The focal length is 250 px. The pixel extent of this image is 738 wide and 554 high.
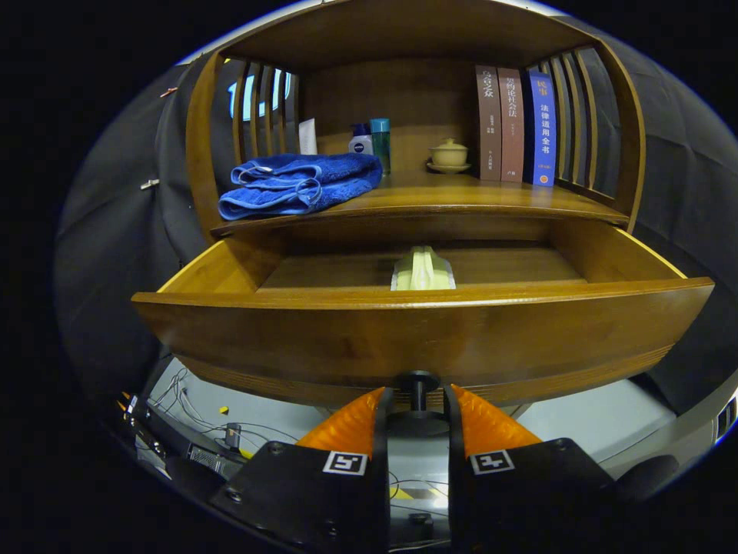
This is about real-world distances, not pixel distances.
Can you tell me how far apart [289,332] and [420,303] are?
0.07 m

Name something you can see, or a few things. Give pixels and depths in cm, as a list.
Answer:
- dark knob [418,382]: 12.4 cm
- saucer [450,169]: 41.1 cm
- folded blue towel [297,184]: 24.4 cm

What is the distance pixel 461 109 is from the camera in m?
0.41

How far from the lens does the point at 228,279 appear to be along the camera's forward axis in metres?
0.30

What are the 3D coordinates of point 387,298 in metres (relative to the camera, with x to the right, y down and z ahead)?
(0.008, 0.011, 0.115)

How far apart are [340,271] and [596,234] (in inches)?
14.45

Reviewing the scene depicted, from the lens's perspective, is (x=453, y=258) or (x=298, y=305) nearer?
(x=298, y=305)

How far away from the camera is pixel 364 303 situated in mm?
113

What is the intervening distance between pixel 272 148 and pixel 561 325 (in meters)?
0.52

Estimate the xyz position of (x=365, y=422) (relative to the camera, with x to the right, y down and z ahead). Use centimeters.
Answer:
(-0.5, 7.4, 9.5)

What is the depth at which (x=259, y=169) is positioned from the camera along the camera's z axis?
0.942ft

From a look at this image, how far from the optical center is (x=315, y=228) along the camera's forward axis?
0.44 m

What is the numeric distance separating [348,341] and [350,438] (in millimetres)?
56

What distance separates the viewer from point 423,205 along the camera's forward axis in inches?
8.90

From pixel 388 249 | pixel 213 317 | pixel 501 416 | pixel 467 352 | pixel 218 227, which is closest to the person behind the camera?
pixel 501 416

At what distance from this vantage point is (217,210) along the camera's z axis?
28.5 centimetres

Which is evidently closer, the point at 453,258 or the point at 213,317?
the point at 213,317

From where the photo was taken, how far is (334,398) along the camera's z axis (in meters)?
0.15
